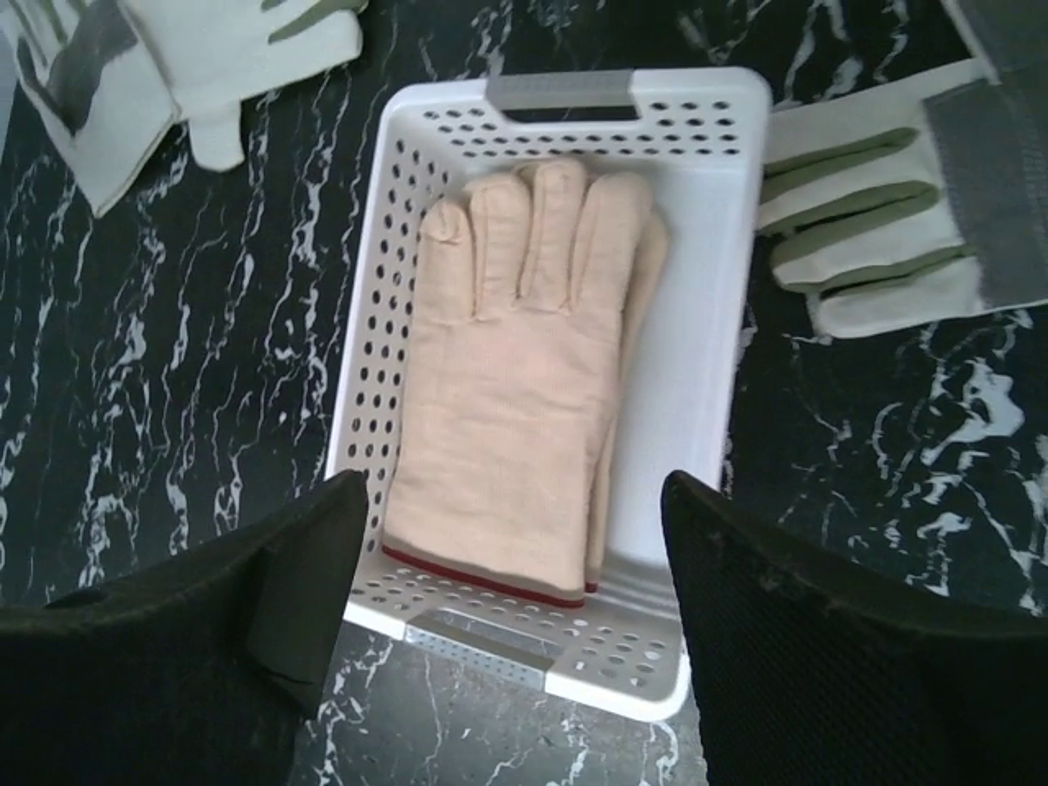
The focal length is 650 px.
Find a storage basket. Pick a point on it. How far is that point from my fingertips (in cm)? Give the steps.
Where the fingertips would meet: pixel (514, 484), depth ~ 14.9 cm
Storage basket: pixel (613, 654), depth ~ 32.3 cm
Ahead = object depth - fingertip depth = 32.3 - 14.9 = 17.4 cm
Right of the fingertips ~ 4.7 cm
Down from the fingertips ~ 10.9 cm
Total distance = sqrt(ahead**2 + right**2 + down**2) = sqrt(17.4**2 + 4.7**2 + 10.9**2) = 21.1 cm
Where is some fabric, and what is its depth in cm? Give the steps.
Position in the image: (511, 393)
Edge pixels: (472, 579), (546, 163)
Apparent span = sqrt((546 - 472)**2 + (579 - 163)**2) = 423 px
Actual span ~ 24.4 cm
Distance from the camera = focal length * actual span / apparent span = 650 * 24.4 / 423 = 37.5 cm
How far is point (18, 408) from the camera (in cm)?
58.9
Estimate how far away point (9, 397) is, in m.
0.595
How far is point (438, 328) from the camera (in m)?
0.392
